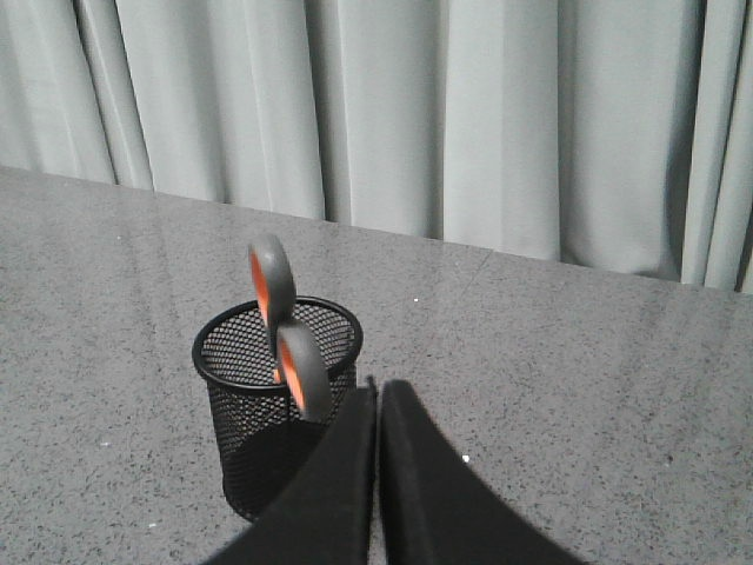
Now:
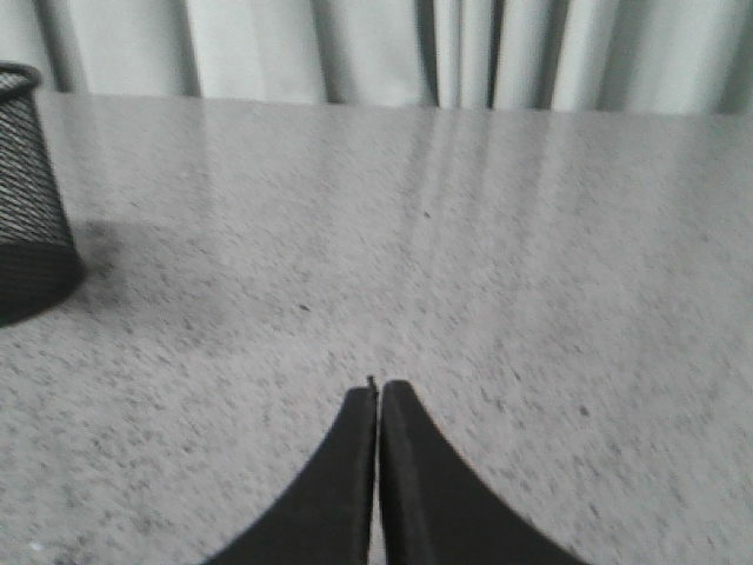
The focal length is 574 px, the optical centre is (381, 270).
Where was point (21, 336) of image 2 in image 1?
hidden
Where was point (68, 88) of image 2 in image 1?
[334, 216]
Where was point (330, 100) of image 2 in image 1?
[563, 259]
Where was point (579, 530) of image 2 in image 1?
out of view
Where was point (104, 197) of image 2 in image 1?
[366, 369]
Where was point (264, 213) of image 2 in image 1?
[502, 421]
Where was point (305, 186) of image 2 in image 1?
[540, 389]
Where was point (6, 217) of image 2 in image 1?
hidden
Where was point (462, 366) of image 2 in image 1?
out of view
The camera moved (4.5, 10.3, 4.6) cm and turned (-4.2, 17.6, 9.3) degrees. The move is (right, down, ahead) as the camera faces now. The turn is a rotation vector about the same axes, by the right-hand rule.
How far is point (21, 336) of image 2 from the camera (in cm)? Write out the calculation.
Match in image 1: hidden, so can't triangulate
Depth: about 24.7 cm
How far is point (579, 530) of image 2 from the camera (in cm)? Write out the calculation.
Match in image 1: out of view, so can't triangulate
Depth: about 17.1 cm
